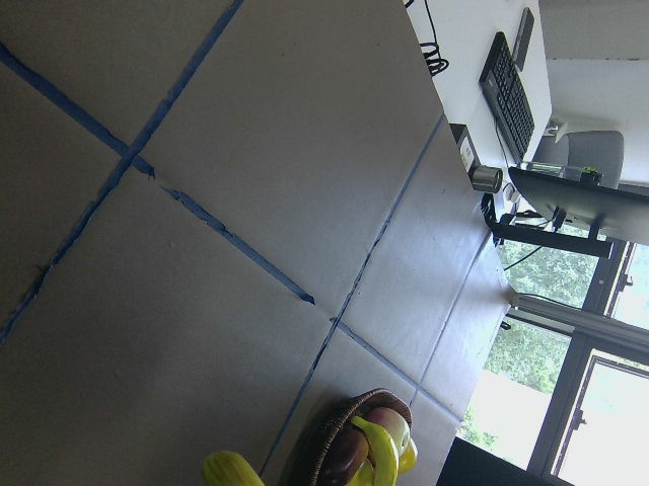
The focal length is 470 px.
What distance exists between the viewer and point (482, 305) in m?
1.20

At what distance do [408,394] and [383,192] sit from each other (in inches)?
18.20

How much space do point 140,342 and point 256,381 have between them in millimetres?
180

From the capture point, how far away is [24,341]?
0.35 meters

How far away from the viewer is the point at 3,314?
0.34 meters

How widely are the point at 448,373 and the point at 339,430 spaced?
482mm

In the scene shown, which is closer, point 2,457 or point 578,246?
point 2,457

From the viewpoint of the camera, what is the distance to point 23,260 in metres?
0.34

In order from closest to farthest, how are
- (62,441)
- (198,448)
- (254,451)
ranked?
(62,441), (198,448), (254,451)

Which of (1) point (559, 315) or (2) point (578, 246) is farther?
(1) point (559, 315)

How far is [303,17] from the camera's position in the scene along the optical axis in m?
0.50

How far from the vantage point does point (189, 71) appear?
1.337 ft

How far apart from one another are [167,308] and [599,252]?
104.2cm

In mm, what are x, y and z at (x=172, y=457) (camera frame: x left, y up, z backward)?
(160, -223, -495)

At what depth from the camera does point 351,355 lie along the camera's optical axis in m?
0.74

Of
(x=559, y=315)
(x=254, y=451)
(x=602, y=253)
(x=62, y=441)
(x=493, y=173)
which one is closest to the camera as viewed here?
(x=62, y=441)

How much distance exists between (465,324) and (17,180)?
1007mm

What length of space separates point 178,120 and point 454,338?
870mm

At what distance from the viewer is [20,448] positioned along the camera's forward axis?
1.205 ft

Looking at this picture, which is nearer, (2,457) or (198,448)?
(2,457)

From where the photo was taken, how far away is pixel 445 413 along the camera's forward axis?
1165 millimetres

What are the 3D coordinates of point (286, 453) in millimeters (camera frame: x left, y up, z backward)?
(54, -289, -657)

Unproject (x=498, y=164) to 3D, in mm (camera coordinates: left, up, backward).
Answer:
(-489, 229, -1331)
